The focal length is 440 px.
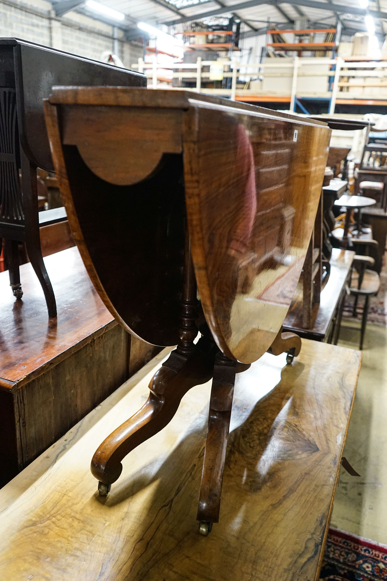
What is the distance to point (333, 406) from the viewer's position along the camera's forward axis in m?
1.44

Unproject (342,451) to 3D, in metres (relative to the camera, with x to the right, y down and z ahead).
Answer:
(0.41, 0.44, 1.22)

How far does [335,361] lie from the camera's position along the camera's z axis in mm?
1741

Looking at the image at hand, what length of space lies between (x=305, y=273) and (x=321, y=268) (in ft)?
0.79

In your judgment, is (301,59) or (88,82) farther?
(301,59)

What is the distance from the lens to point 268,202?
0.87m

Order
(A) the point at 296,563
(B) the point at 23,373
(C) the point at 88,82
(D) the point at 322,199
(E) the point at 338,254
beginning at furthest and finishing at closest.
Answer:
(E) the point at 338,254, (D) the point at 322,199, (C) the point at 88,82, (B) the point at 23,373, (A) the point at 296,563

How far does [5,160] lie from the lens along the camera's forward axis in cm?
140

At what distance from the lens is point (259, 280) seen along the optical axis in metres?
0.92

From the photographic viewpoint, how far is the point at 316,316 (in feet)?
6.82

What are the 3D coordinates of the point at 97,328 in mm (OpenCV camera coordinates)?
(-306, 122, 1418)

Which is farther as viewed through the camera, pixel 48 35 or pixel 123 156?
pixel 48 35

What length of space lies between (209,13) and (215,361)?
464 inches

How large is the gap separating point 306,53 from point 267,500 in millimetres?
12078

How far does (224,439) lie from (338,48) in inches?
416

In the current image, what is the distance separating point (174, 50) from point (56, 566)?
13.5 m

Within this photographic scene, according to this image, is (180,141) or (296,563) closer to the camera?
(180,141)

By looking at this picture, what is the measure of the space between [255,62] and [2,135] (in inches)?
534

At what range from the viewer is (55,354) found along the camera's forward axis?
4.03 feet

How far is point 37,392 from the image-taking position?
1184 mm

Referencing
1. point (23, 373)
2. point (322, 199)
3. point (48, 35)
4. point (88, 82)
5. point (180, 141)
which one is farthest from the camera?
point (48, 35)

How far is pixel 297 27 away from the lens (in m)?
11.8

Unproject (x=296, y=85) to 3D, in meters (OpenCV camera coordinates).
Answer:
(2.15, -4.28, 9.27)
